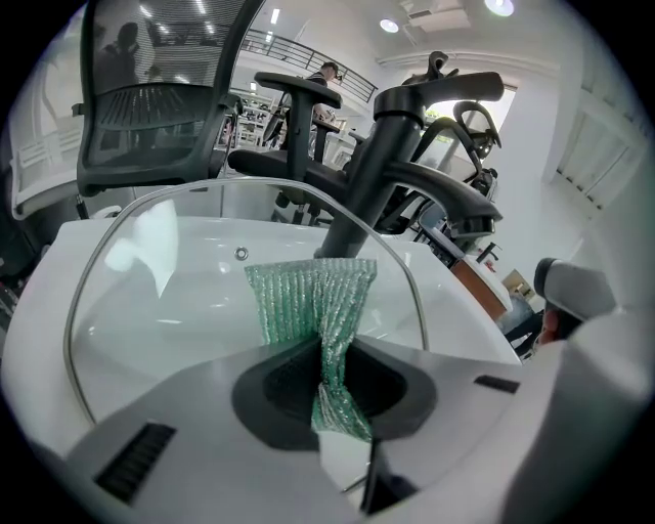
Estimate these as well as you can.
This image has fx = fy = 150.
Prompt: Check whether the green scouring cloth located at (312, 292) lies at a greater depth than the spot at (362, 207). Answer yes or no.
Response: no

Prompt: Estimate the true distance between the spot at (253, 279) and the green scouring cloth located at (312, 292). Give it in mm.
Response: Approximately 41 mm.

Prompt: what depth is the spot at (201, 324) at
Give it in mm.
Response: 88 mm or so.

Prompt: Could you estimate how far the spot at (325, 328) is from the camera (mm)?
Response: Approximately 94 mm.

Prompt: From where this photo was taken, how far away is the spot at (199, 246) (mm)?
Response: Looks like 118 mm.

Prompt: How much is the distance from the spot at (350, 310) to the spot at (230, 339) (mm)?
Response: Best guess: 98 mm.

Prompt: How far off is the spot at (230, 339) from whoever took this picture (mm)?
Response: About 103 mm.

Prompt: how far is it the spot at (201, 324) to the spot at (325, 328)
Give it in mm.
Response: 91 mm

